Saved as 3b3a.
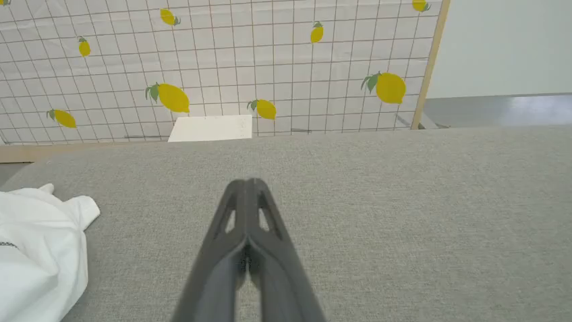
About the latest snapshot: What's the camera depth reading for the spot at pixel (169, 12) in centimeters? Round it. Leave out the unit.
79

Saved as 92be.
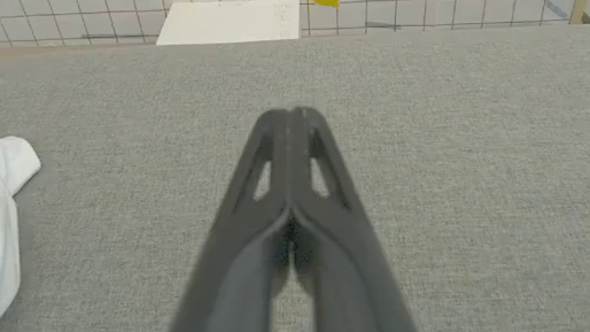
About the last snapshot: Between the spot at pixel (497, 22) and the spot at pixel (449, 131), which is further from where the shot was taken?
spot at pixel (497, 22)

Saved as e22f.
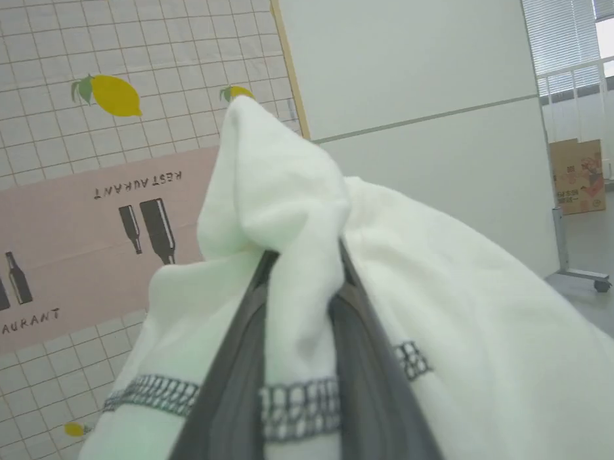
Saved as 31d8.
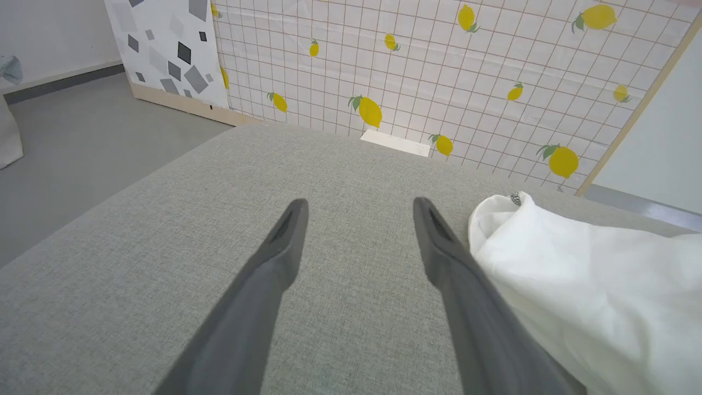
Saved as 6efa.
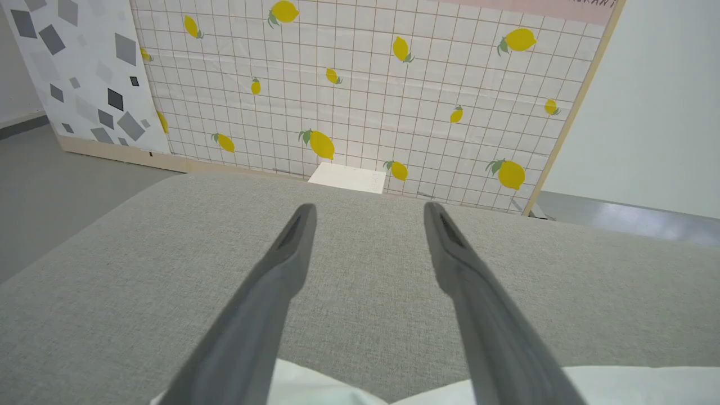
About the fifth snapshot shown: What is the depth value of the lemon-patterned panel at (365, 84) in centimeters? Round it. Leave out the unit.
79

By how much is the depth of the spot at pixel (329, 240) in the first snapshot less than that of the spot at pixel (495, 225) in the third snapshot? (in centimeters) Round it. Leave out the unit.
97

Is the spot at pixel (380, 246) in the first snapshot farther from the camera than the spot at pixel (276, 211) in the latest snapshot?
No.

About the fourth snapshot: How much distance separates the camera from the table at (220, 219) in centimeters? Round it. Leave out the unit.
25

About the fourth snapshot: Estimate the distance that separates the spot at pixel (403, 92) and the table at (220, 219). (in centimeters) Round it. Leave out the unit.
73

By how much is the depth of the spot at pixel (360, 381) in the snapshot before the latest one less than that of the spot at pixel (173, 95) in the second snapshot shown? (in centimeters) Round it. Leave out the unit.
24

